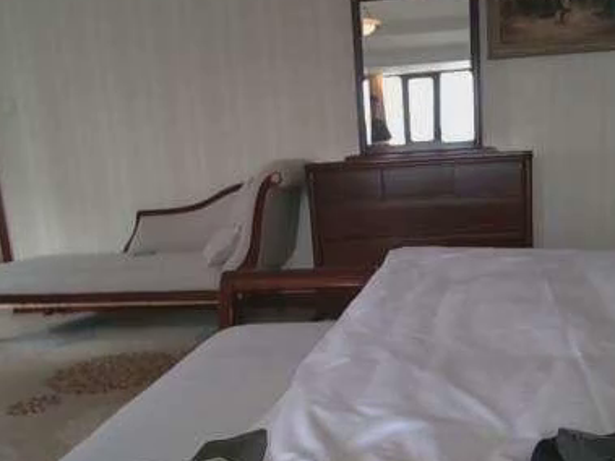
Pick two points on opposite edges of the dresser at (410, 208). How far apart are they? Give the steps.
Actual size ≈ 111.5 cm
Edge pixels: (312, 215), (529, 200)
Apparent size = √((529 - 312)² + (215 - 200)²) = 218 px
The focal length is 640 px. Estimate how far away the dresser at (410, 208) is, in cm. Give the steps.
Depth = focal length · actual size / apparent size = 640 · 111.5 / 218 = 327.3 cm
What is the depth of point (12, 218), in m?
4.060
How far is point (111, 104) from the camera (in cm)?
382.5
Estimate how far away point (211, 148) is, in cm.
381.7
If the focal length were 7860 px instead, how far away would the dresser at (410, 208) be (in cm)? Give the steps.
Depth = focal length · actual size / apparent size = 7860 · 111.5 / 218 = 4020.1 cm
